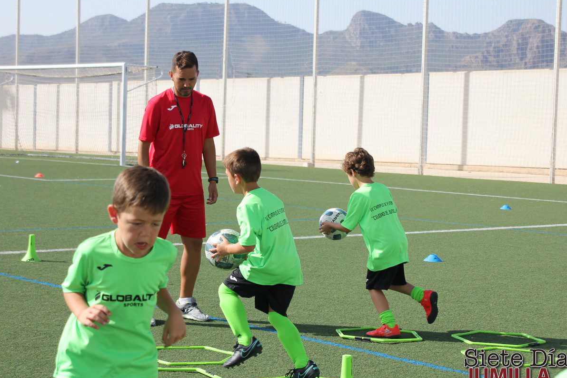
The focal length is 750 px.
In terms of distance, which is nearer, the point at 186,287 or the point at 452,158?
the point at 186,287

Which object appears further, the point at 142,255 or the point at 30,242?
the point at 30,242

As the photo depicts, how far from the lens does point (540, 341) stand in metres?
4.97

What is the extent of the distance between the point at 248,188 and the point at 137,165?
1692 millimetres

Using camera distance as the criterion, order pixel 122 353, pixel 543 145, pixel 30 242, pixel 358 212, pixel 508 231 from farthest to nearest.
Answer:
pixel 543 145, pixel 508 231, pixel 30 242, pixel 358 212, pixel 122 353

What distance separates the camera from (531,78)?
79.4ft

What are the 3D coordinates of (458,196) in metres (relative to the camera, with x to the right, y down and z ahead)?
(3.75, 0.17, 16.10)

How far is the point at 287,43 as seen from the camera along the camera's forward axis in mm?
30127

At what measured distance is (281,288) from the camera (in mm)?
4390

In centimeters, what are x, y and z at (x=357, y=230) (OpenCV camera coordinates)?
(105, 59, 1066)

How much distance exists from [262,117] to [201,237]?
26109 mm

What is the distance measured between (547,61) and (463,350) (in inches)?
804

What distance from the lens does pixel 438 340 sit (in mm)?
5079

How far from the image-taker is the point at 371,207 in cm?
539

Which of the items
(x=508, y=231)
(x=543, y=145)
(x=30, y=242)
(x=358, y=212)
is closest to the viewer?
(x=358, y=212)

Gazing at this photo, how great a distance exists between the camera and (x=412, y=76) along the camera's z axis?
26.9 m

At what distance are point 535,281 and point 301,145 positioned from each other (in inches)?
922

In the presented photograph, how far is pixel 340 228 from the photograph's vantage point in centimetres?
557

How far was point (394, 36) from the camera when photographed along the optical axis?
1063 inches

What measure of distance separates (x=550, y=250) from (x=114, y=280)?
7477 millimetres

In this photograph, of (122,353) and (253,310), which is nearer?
(122,353)

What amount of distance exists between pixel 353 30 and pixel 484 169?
713 cm

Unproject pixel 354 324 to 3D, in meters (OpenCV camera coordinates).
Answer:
(0.52, 0.99, 5.48)
